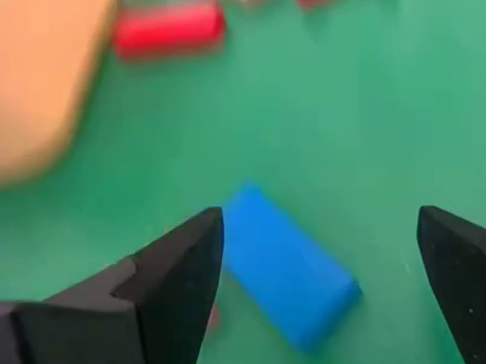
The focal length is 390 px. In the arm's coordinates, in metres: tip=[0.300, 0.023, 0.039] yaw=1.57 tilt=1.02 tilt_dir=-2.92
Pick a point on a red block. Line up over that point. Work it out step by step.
Red block: pixel (176, 28)
Going straight down, the gripper lands at: (348, 269)
Gap right in the picture ≈ -0.088 m
Gap up in the picture ≈ 0.153 m
Picture right, in the arm's axes = (cos(yaw), sin(yaw)) = (cos(1.57), sin(1.57)) = (0.001, 1.000)
Picture up, in the arm's axes = (-sin(yaw), cos(yaw)) = (-1.000, 0.001)
Move = gap right · picture right + gap up · picture up = -0.088 · (0.001, 1.000) + 0.153 · (-1.000, 0.001) = (-0.153, -0.088) m
Goal = tip + move = (0.300, 0.023) + (-0.153, -0.088) = (0.147, -0.065) m
Length of the move = √((-0.153)² + (-0.088)²) = 0.177 m
Lined up to begin with (within 0.02 m)? 0.177 ≥ 0.02, so no
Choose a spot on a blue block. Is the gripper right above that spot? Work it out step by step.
Blue block: pixel (299, 285)
Going straight down, the gripper lands at: (348, 269)
Gap right in the picture ≈ -0.018 m
Gap up in the picture ≈ -0.004 m
Picture right, in the arm's axes = (cos(yaw), sin(yaw)) = (cos(1.57), sin(1.57)) = (0.001, 1.000)
Picture up, in the arm's axes = (-sin(yaw), cos(yaw)) = (-1.000, 0.001)
Move = gap right · picture right + gap up · picture up = -0.018 · (0.001, 1.000) + (-0.004) · (-1.000, 0.001) = (0.004, -0.018) m
Goal = tip + move = (0.300, 0.023) + (0.004, -0.018) = (0.304, 0.005) m
Length of the move = √(0.004² + (-0.018)²) = 0.018 m
Lined up (within 0.02 m)? 0.018 < 0.02, so yes
